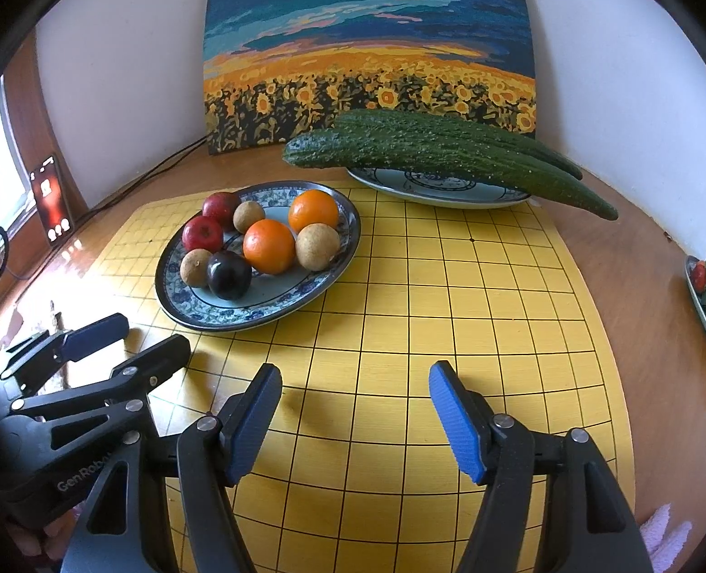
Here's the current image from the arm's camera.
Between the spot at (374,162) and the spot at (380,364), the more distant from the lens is the spot at (374,162).
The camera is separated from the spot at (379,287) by 16.1 centimetres.
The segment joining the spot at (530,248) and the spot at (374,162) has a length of 13.4 centimetres.
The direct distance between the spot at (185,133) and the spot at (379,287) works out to 48.9 centimetres.
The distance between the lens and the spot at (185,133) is 39.0 centimetres.
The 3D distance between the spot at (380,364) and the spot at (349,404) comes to 2.4 centimetres.
